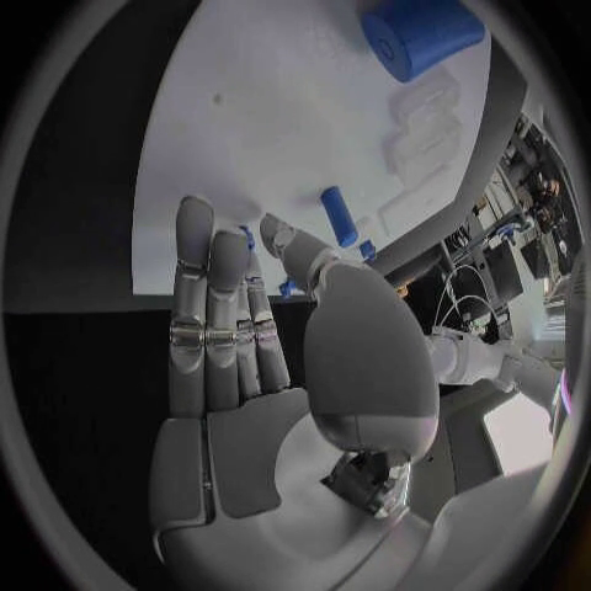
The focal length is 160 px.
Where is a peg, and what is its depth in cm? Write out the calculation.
Position in the image: (339, 216)
Edge pixels: (328, 221), (349, 213)
Span in pixels = sqrt((349 - 328)^2 + (221 - 213)^2) = 22 px
Actual span ≈ 1.6 cm
Distance from the camera = focal length * actual span / span in pixels = 160 * 1.6 / 22 = 11.6 cm
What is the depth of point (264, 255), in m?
0.188
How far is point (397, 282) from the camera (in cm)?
121.6
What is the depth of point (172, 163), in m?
0.062
